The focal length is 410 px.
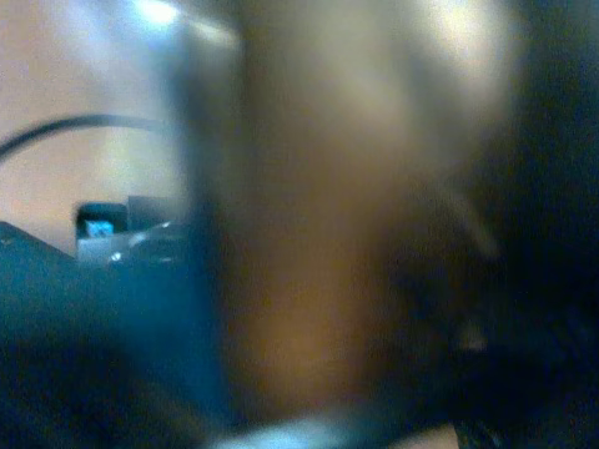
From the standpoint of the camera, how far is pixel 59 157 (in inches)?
30.70

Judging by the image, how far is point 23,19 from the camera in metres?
0.737

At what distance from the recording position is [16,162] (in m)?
0.759

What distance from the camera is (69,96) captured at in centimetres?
78.0

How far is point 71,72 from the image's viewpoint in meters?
0.775
